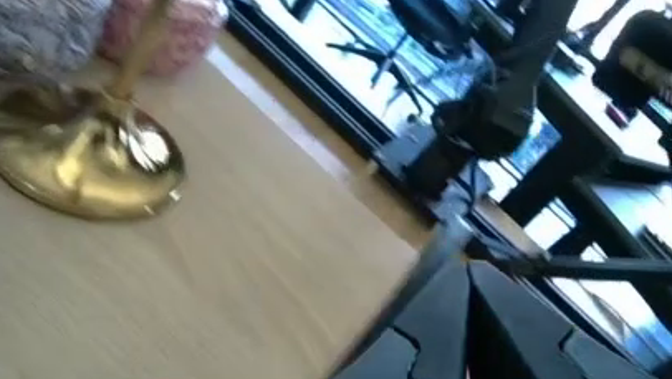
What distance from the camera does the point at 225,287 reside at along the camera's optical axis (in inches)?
8.10

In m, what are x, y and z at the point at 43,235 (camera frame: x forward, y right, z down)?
(0.182, -0.091, 0.015)

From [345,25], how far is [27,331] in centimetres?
300.3

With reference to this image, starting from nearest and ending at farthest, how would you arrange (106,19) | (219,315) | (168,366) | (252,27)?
1. (168,366)
2. (219,315)
3. (106,19)
4. (252,27)

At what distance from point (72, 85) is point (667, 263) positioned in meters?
0.56

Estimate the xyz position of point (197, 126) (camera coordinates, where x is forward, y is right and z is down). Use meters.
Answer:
(0.267, -0.064, -0.030)

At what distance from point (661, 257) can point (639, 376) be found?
0.90 metres

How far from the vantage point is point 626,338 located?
2.184 feet

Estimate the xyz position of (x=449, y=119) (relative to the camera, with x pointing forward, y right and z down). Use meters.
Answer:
(0.595, 0.129, -0.079)

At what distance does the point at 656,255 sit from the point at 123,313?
2.783 ft

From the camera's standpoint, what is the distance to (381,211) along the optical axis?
58.9 centimetres

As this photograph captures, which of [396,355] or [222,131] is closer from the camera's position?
[396,355]

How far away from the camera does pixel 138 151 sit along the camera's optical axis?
0.693ft

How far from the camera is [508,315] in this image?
0.250 ft

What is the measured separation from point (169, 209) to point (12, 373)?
0.08 meters

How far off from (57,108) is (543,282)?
0.56 metres

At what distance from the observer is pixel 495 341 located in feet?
0.24

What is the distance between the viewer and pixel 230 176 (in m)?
0.25

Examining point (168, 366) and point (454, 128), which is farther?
point (454, 128)

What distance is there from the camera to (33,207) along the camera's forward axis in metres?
0.19

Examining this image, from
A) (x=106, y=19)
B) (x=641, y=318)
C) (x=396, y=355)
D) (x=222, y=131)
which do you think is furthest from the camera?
(x=641, y=318)

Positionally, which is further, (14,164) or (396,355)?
(14,164)

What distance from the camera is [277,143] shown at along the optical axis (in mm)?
294
